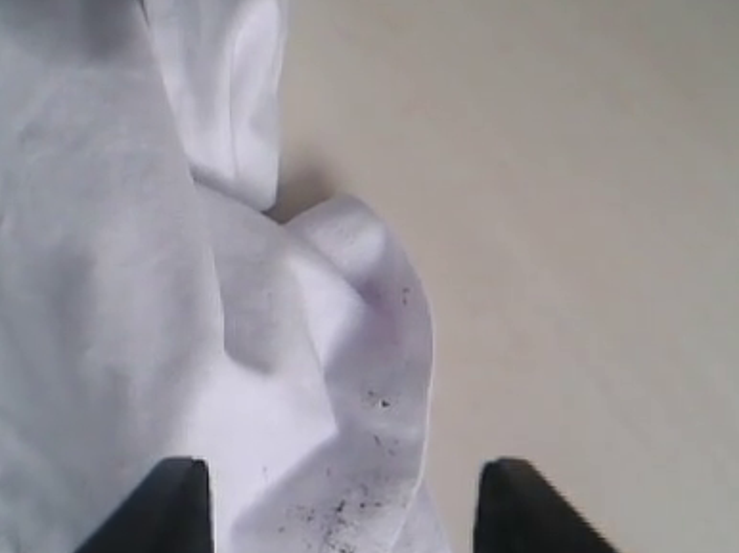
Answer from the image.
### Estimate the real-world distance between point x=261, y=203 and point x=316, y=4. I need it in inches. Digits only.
2.8

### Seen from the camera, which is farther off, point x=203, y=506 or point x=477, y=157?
point x=477, y=157

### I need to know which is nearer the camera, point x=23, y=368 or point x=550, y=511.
point x=550, y=511

